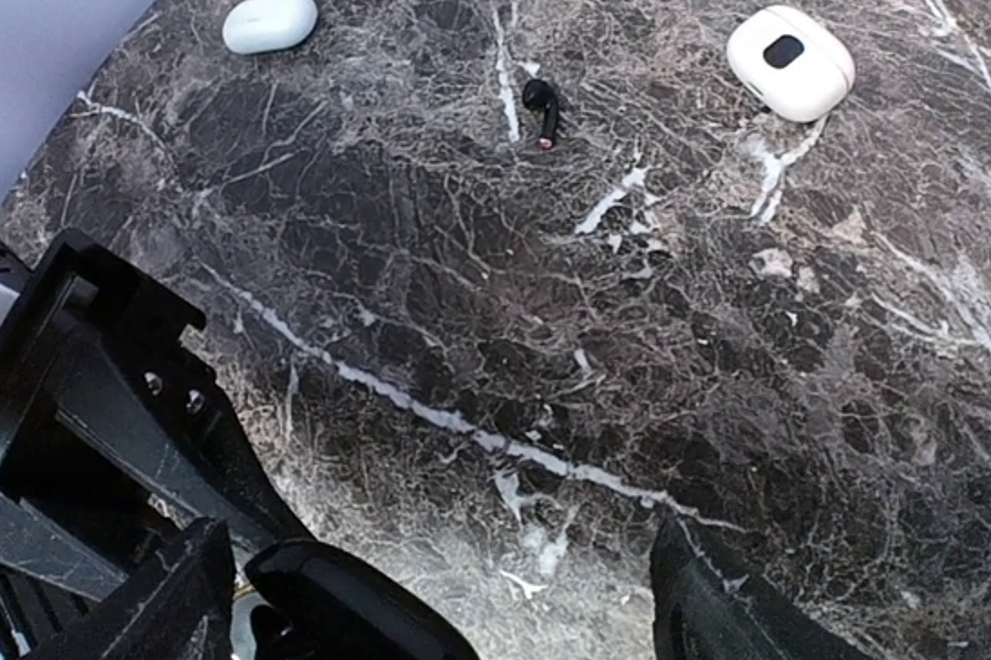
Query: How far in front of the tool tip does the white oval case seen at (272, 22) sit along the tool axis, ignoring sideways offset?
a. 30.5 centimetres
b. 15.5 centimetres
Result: a
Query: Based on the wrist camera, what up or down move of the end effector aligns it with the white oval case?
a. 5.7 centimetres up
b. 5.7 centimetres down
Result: a
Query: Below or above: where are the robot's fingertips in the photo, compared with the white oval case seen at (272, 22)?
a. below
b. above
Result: a
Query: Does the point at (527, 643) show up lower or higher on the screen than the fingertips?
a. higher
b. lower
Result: b
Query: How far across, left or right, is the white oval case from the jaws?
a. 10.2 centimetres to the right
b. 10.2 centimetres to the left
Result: b
